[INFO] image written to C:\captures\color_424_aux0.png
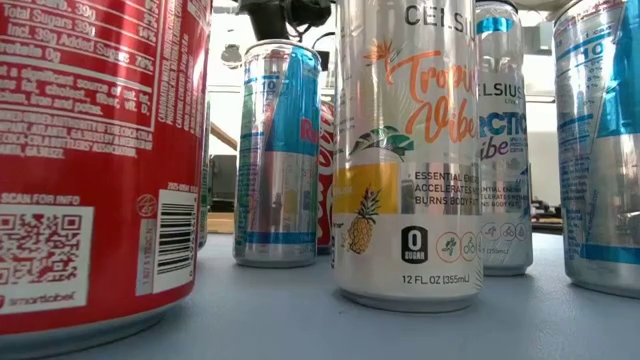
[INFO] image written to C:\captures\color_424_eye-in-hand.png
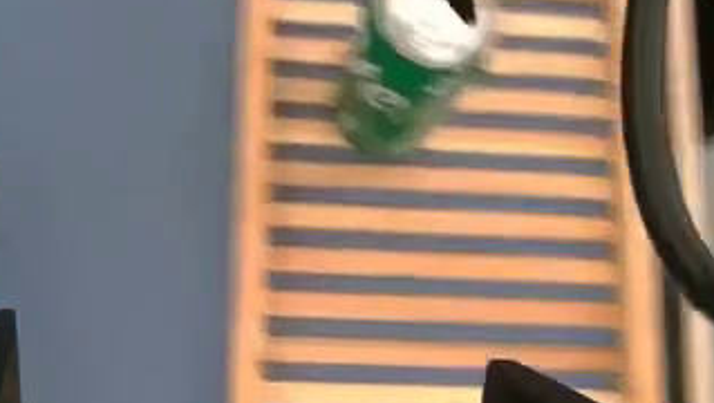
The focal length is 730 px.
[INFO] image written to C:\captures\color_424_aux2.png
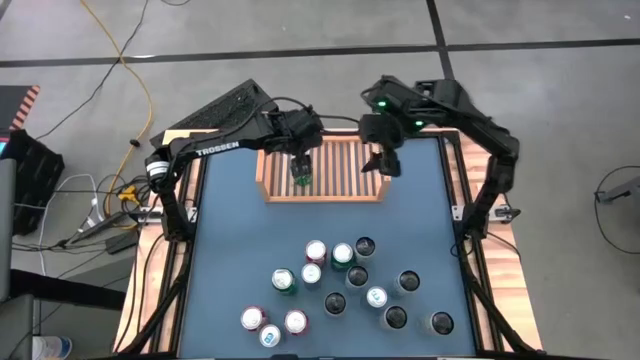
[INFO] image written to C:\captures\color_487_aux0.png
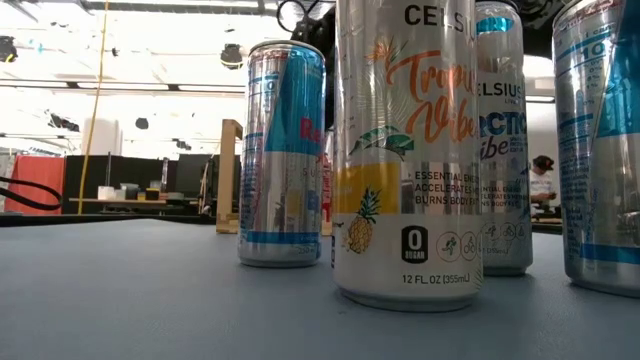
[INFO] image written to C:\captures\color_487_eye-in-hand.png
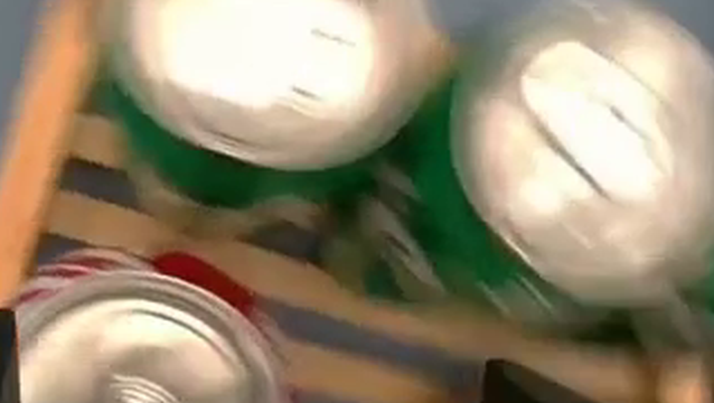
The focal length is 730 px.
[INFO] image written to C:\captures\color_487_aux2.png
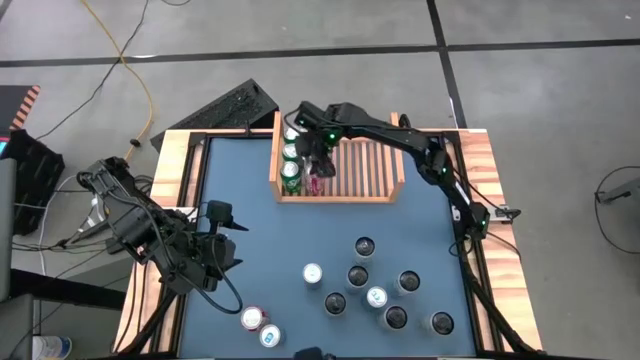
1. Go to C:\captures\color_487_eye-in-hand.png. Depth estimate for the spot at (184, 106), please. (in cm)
11.9 cm
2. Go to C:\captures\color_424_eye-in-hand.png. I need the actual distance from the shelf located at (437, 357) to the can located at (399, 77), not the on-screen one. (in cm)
17.2 cm
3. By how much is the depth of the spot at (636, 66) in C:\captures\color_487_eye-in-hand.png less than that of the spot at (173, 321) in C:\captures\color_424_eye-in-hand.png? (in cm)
28.0 cm
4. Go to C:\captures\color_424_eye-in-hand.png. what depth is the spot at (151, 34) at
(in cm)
46.0 cm
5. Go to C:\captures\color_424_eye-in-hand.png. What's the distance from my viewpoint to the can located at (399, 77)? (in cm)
36.3 cm
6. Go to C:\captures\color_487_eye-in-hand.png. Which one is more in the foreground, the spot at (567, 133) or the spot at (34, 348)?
the spot at (34, 348)
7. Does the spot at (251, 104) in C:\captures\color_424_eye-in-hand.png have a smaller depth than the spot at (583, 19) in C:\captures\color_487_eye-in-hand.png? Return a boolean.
false
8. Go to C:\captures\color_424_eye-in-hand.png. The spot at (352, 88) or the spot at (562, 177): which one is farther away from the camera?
the spot at (562, 177)
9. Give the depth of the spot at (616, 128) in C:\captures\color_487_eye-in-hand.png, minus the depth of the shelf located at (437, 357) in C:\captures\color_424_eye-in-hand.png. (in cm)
-30.5 cm
